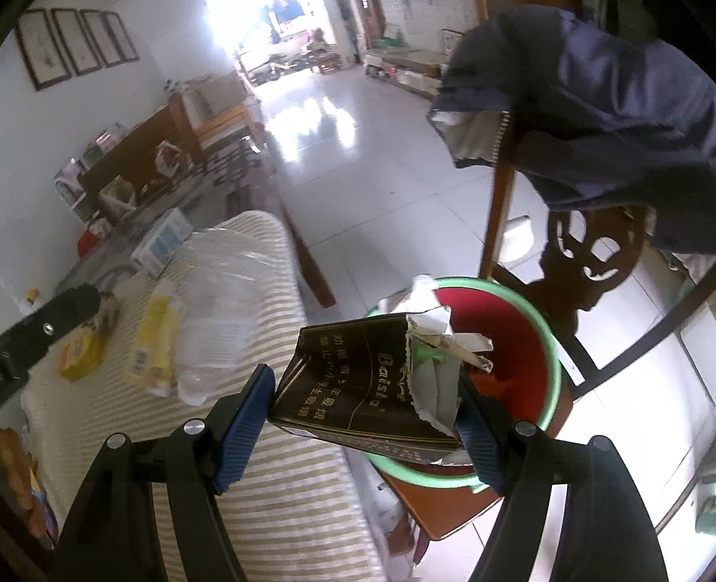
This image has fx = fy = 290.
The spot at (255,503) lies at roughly 18.0 cm from the camera.
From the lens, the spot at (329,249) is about 137.5 cm away.
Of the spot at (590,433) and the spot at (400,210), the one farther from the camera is the spot at (400,210).
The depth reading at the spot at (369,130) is 204.1 cm.
